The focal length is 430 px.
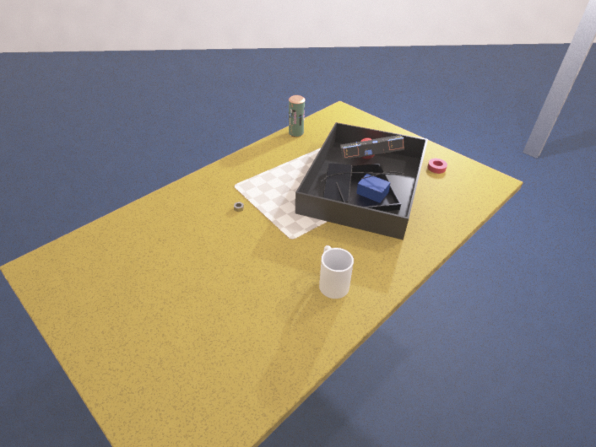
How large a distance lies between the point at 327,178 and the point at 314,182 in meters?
0.046

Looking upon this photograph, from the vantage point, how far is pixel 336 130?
1.432 meters

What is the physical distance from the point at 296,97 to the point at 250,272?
0.676 m

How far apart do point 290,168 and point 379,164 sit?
0.904 ft

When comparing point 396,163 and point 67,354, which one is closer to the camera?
point 67,354

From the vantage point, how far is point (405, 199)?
1241mm

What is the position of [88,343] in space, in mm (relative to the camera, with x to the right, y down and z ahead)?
(-434, 248, 882)

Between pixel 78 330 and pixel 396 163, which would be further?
pixel 396 163

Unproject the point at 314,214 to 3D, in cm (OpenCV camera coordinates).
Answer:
(4.5, -2.5, 116.8)

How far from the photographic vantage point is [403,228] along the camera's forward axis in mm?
1095

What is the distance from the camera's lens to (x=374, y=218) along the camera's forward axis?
1.106 meters

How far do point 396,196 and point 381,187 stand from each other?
5.0 centimetres

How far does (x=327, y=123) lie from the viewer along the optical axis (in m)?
1.566

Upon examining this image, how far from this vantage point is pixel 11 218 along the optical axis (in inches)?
84.30

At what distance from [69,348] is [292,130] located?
94.7 cm

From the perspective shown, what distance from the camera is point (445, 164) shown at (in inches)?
53.28

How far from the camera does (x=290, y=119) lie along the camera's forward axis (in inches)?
57.06

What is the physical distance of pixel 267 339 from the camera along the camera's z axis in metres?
0.898

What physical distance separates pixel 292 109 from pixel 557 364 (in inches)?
53.18

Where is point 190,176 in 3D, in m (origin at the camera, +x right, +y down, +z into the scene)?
(-0.330, -0.145, 1.312)
